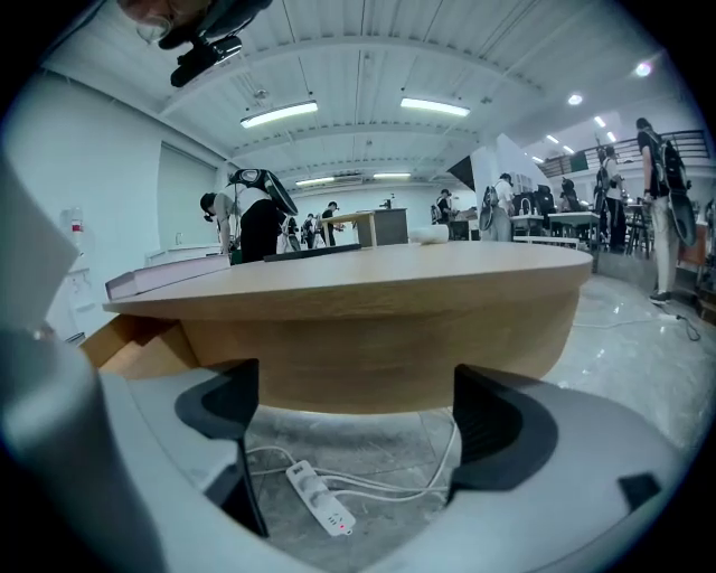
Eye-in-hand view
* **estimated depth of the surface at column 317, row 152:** 353 cm
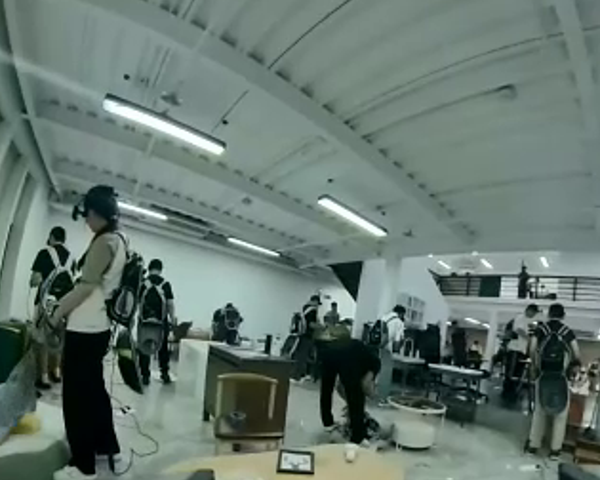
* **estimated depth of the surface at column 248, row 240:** 587 cm
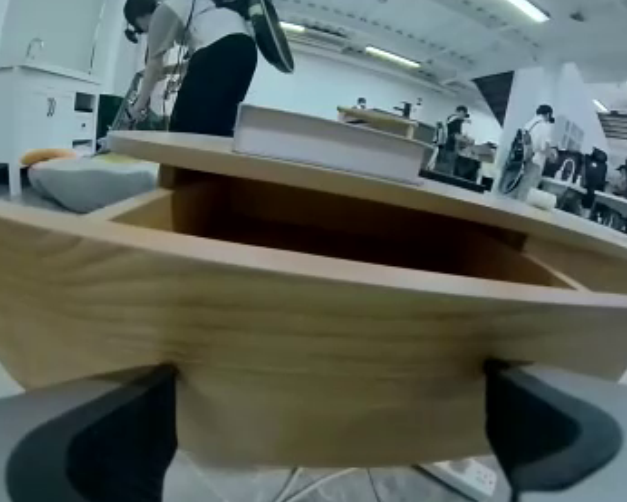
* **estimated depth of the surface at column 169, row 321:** 8 cm
